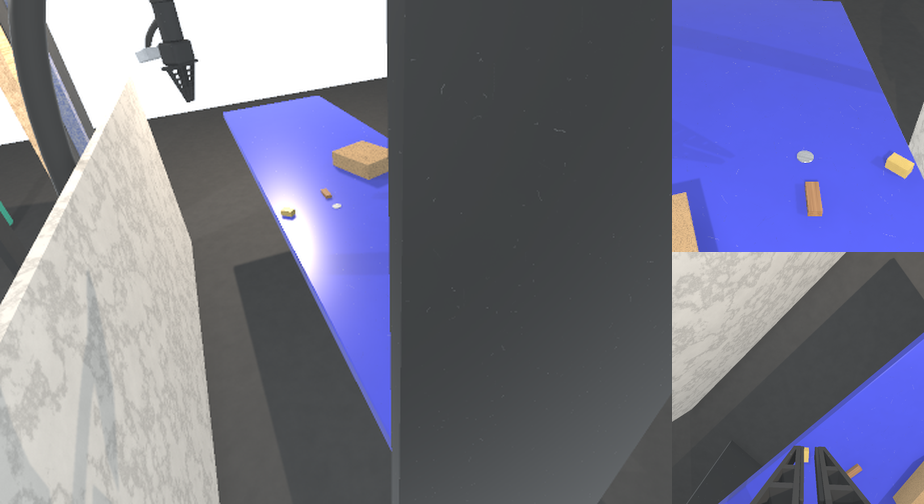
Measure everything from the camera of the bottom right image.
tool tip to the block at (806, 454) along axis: 26.2 cm
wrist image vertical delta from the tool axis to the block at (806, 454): 21.3 cm down
